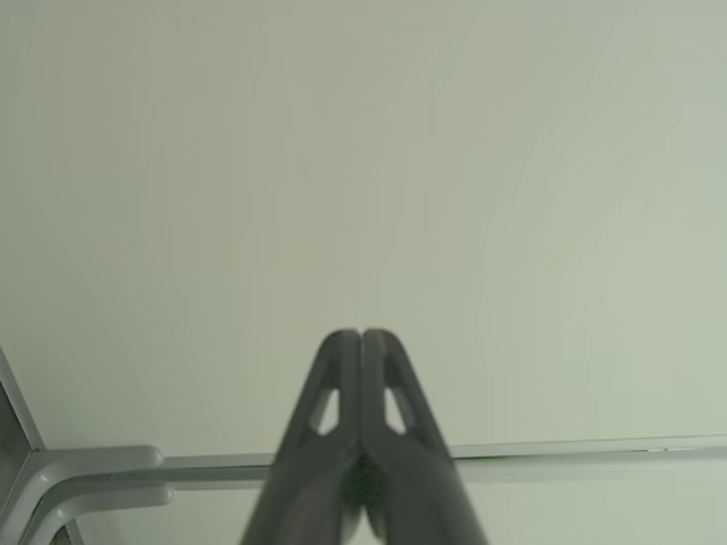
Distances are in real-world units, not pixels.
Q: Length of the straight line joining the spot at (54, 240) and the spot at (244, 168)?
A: approx. 24.0 centimeters
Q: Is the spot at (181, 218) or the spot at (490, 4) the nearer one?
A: the spot at (490, 4)
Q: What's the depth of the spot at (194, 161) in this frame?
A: approx. 69.3 centimeters
